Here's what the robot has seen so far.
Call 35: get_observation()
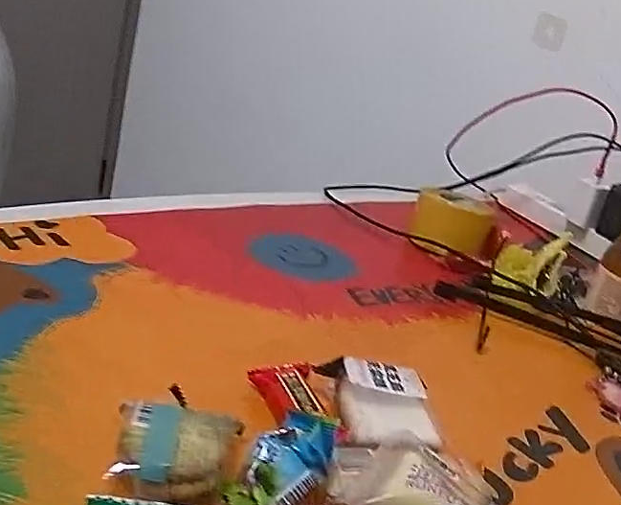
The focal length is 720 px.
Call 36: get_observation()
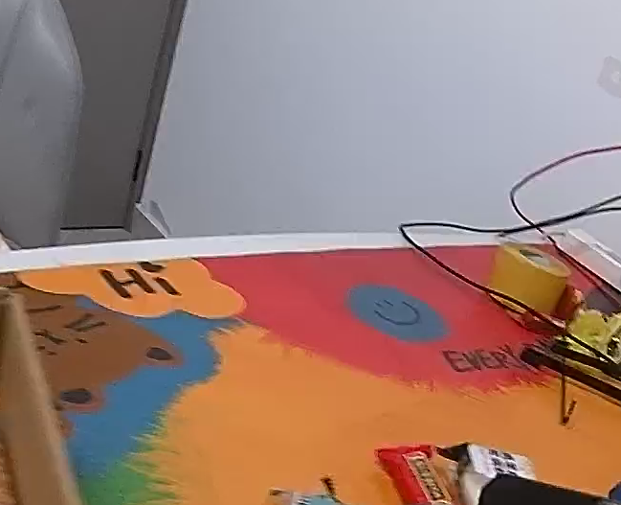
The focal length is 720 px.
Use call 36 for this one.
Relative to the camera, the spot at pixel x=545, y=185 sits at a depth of 1151 mm.
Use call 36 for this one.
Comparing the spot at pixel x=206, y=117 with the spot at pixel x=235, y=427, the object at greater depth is the spot at pixel x=206, y=117.
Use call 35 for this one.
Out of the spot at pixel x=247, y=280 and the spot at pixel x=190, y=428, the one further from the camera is the spot at pixel x=247, y=280.
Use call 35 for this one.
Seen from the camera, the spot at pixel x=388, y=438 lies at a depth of 359 mm.
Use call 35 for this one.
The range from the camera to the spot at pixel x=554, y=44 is 1038 mm.
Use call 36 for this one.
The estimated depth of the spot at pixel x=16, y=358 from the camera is 256 mm.
